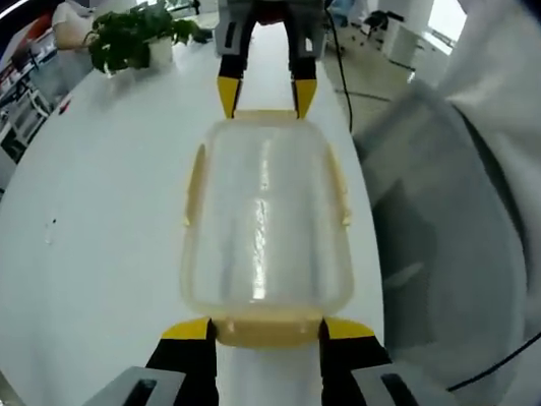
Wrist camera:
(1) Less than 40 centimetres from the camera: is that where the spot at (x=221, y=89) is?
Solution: Yes
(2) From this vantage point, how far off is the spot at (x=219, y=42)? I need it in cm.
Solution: About 15.5 centimetres
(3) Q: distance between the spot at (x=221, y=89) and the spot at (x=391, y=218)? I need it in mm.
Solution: About 290 millimetres
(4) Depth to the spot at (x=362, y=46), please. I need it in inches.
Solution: About 113.4 inches
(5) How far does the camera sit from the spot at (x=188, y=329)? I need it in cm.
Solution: About 8.5 centimetres
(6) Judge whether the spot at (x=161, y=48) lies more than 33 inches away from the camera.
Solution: No
